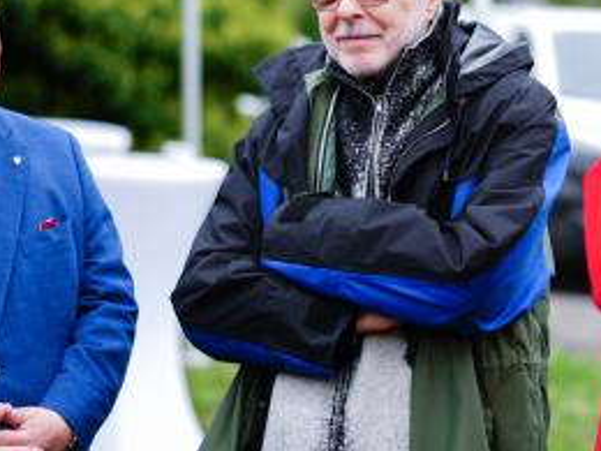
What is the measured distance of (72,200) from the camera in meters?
3.31

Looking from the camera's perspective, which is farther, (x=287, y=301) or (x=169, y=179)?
(x=169, y=179)

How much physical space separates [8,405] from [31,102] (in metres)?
10.8

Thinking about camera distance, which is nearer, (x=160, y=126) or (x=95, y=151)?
(x=95, y=151)

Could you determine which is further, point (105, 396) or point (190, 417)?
point (190, 417)

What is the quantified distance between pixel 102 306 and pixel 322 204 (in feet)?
1.79

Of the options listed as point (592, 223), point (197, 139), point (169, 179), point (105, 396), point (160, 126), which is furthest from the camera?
point (160, 126)

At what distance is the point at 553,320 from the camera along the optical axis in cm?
1238

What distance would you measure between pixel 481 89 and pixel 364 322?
19.6 inches

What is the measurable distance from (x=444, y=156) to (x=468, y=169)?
0.05 metres

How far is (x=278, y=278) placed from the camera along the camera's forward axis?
3.08m

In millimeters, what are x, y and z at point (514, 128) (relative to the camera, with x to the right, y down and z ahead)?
(403, -183, 3075)

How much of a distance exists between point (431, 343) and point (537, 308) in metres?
0.38

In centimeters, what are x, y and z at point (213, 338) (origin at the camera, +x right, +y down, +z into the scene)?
(-17, 22, 311)

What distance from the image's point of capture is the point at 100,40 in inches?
528

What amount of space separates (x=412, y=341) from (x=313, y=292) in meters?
0.21

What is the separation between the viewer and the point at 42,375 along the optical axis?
3182 mm

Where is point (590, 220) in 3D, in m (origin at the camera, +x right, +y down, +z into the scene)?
(0.47, -0.01, 2.66)

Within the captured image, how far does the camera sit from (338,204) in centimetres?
303

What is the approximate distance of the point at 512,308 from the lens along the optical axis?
3071mm

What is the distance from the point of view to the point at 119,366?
10.7 ft

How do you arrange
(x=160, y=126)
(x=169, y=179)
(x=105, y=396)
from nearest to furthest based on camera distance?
1. (x=105, y=396)
2. (x=169, y=179)
3. (x=160, y=126)

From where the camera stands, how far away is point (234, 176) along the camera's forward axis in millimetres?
3269
